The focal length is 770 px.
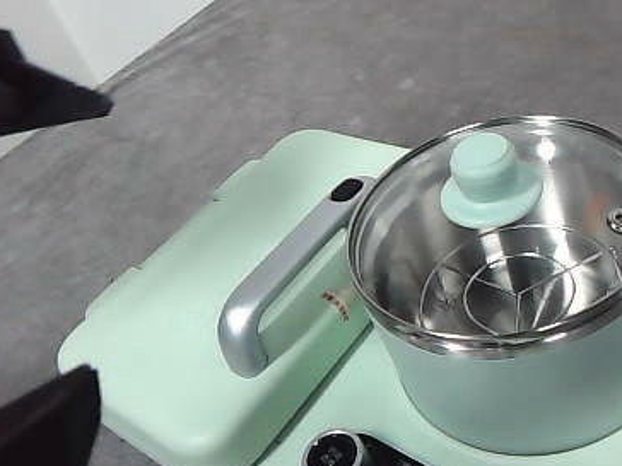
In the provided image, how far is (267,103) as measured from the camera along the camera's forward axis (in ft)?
2.697

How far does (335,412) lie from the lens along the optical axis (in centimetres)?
43.2

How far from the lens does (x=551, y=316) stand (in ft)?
1.159

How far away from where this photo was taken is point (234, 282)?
488mm

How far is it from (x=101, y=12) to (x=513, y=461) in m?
1.326

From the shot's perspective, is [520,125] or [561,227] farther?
[520,125]

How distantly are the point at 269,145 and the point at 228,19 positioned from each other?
332 millimetres

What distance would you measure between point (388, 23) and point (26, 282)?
467 millimetres

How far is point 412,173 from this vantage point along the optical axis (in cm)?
41.4

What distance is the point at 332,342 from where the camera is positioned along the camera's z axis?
0.447 m

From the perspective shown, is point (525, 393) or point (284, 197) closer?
point (525, 393)

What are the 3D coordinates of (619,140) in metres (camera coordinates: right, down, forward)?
(0.153, -0.046, 0.371)

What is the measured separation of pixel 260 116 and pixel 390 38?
0.558 feet

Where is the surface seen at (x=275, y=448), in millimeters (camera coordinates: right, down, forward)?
(-19, 117, 428)

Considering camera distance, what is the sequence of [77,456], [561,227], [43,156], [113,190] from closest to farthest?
1. [77,456]
2. [561,227]
3. [113,190]
4. [43,156]

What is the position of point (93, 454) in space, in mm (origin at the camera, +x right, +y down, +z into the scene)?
(-147, 151, 550)

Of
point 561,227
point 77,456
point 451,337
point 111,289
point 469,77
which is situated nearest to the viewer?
point 77,456

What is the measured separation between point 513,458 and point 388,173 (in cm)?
15.9

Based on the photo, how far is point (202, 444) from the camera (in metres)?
0.413

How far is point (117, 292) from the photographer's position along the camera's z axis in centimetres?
52.6

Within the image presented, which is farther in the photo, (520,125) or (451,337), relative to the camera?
(520,125)

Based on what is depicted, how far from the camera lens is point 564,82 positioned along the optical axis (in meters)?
0.668
